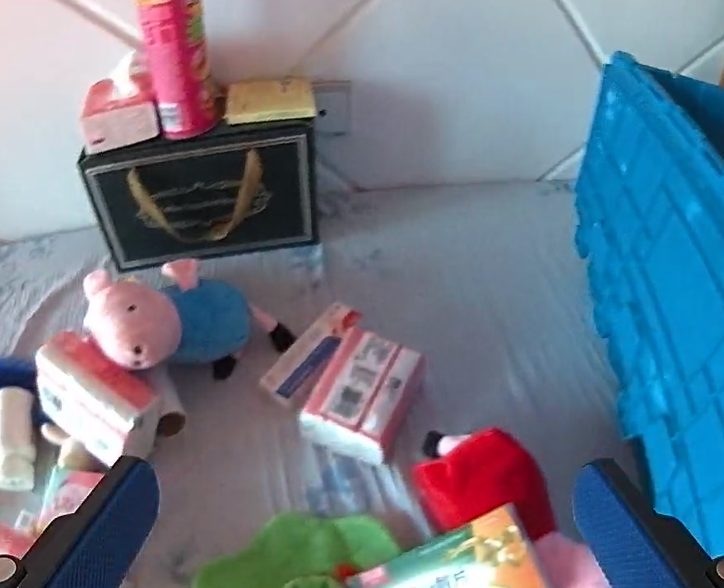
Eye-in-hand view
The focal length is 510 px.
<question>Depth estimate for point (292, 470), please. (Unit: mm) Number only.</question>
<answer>462</answer>
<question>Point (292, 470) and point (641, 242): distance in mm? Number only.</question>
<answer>385</answer>
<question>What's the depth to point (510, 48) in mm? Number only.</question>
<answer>632</answer>
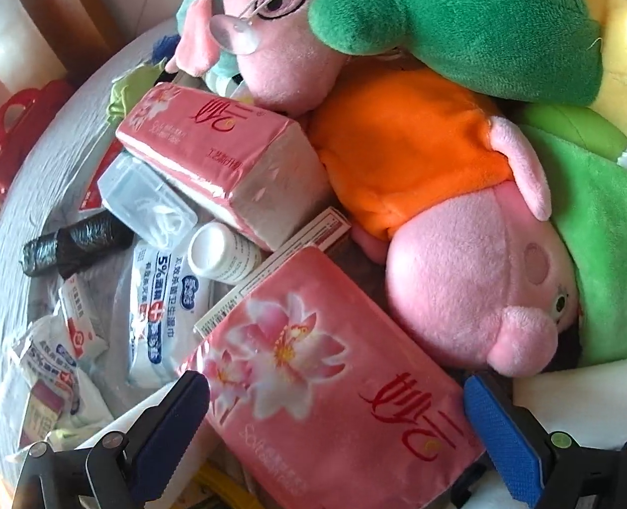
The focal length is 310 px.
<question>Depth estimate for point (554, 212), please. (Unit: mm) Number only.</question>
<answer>113</answer>
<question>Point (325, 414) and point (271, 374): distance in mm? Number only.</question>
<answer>27</answer>
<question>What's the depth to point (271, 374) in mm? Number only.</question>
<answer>116</answer>
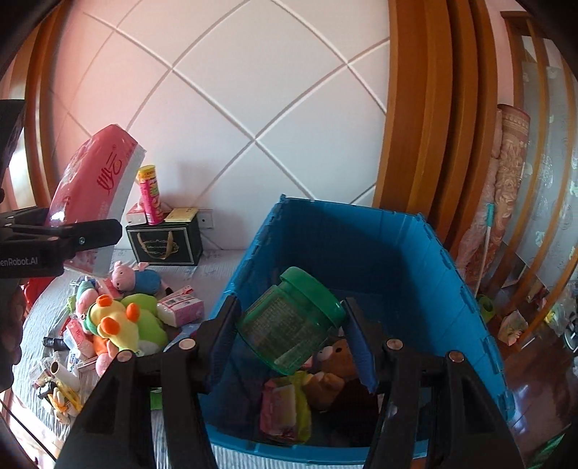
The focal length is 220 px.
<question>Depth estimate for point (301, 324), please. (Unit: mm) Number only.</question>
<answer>98</answer>
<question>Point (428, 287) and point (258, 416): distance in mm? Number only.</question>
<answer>468</answer>
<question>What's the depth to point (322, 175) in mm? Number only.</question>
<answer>774</answer>
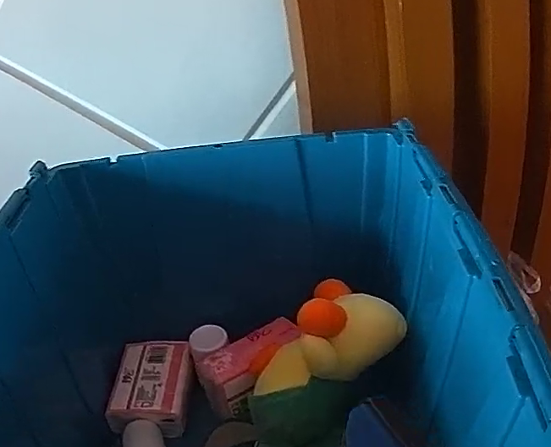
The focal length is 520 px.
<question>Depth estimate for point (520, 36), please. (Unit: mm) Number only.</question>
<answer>663</answer>
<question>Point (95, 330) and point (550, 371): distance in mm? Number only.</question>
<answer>488</answer>
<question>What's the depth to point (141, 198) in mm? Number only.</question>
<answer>561</answer>
